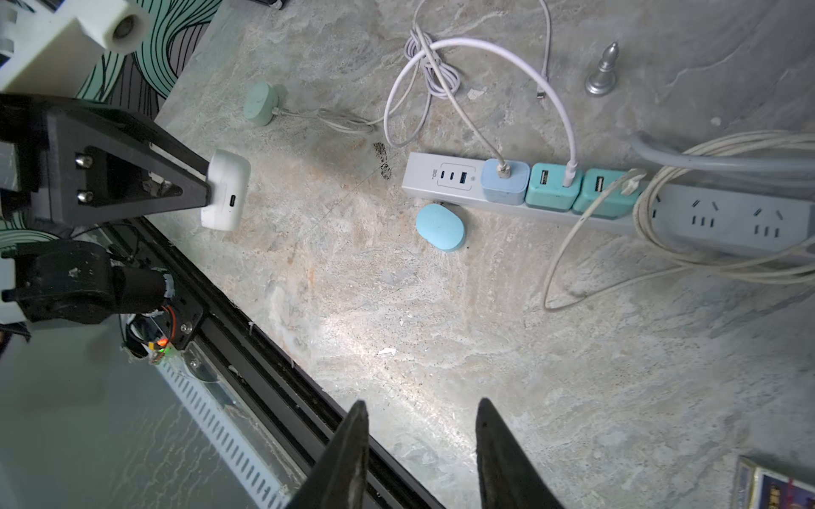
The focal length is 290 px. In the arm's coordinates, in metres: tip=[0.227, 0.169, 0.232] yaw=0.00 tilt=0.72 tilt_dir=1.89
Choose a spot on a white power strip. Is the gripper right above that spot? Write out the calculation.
White power strip: at (737, 223)
Spot straight below the gripper: (471, 348)
Offset right in the image: about 0.231 m
Offset up in the image: about 0.106 m
Image right, in the arm's axes = (cos(yaw), sin(yaw)) = (cos(0.00), sin(0.00)) = (1.000, 0.000)
Image up, in the arm's axes = (-sin(yaw), cos(yaw)) = (0.000, 1.000)
Move = offset right * image right + offset up * image up = 0.231 * (1.000, 0.000) + 0.106 * (0.000, 1.000) = (0.231, 0.106) m
New position = tip + move = (0.227, 0.169) + (0.231, 0.106) = (0.458, 0.275) m
Length of the move = sqrt(0.231^2 + 0.106^2) = 0.254 m
Lined up (within 0.02 m)? 0.254 >= 0.02, so no
